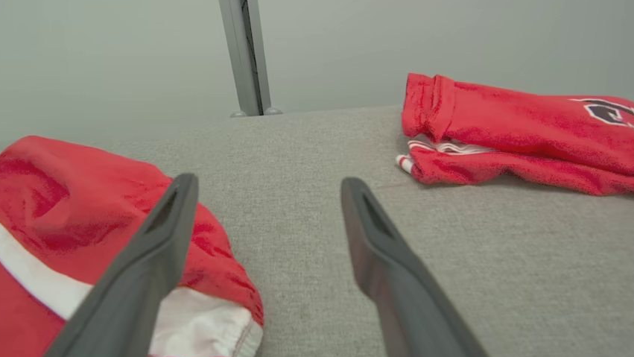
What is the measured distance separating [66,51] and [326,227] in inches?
26.66

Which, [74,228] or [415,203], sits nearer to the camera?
[74,228]

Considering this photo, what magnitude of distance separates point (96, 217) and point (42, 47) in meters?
0.678

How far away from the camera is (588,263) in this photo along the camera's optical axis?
0.220 m

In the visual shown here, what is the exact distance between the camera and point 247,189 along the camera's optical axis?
0.283 meters

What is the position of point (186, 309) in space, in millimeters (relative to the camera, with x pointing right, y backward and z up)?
(-62, -168, -62)

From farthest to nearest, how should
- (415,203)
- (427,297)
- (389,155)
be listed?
(389,155), (415,203), (427,297)

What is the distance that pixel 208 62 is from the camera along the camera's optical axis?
0.654 meters

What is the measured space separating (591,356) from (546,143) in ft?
0.495

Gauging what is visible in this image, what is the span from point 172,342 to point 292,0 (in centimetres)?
57.6

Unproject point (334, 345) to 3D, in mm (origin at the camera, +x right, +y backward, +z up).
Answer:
(8, -182, -81)

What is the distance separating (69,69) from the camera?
2.140ft

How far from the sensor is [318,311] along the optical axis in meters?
0.196

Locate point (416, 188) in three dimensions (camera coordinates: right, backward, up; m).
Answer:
(0.071, -0.276, -0.007)

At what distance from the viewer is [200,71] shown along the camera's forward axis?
0.662 meters

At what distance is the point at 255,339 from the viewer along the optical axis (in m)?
0.166

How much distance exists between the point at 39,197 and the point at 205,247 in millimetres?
102

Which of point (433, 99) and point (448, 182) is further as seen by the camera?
point (433, 99)

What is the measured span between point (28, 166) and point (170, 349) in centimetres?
14.3

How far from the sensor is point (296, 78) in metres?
0.679

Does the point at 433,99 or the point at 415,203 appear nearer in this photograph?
the point at 415,203

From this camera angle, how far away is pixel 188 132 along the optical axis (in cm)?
39.1

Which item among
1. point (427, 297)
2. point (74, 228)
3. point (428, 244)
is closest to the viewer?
point (427, 297)
